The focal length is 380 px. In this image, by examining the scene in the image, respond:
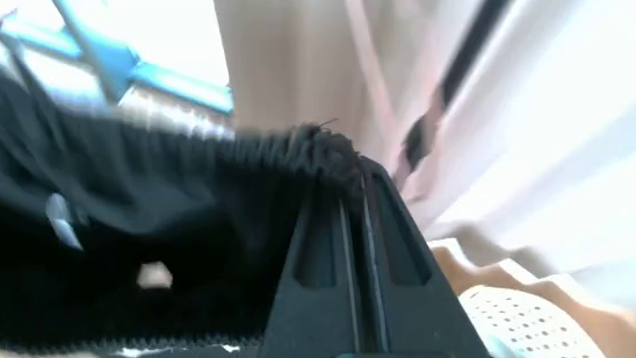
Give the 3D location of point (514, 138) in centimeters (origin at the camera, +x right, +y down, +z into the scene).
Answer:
(35.6, -7.3, 67.4)

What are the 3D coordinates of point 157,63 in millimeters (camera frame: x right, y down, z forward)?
(-615, -442, 1432)

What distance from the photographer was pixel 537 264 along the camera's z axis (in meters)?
1.10

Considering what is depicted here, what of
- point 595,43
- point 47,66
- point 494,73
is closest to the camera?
point 595,43

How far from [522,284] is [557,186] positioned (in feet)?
1.92

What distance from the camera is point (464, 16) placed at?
531mm

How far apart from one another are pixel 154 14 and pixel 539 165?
1190 millimetres

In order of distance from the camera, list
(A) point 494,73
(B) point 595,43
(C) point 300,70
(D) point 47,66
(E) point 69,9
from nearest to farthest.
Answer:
1. (B) point 595,43
2. (A) point 494,73
3. (C) point 300,70
4. (E) point 69,9
5. (D) point 47,66

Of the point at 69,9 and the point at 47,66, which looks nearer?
the point at 69,9

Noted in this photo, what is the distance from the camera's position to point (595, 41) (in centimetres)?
48.8

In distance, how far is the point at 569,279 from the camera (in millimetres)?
1137

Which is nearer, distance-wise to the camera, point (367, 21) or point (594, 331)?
point (367, 21)

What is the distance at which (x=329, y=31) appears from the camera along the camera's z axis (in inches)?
26.17

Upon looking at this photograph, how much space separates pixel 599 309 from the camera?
1.18 m

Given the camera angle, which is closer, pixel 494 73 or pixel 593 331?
pixel 494 73

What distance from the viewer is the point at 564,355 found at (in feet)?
2.86

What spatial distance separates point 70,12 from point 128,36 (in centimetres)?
25.0

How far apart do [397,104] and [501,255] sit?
661 millimetres

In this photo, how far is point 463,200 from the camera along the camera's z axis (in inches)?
35.62

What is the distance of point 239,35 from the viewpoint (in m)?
0.74

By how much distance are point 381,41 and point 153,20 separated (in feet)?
2.96

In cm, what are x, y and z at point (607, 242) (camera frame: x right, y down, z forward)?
(68.8, 15.0, 87.4)

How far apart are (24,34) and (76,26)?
517 mm
